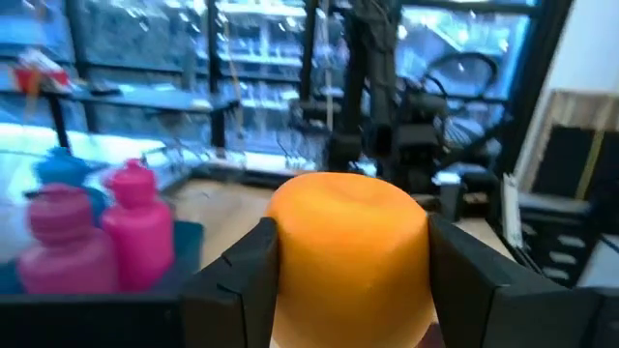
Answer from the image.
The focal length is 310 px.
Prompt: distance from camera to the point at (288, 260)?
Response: approx. 91 mm

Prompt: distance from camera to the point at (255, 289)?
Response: approx. 71 mm

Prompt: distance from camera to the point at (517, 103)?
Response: approx. 637 mm

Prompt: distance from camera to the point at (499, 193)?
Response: approx. 688 mm

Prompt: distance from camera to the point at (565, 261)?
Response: approx. 702 mm

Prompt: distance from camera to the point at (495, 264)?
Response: approx. 72 mm

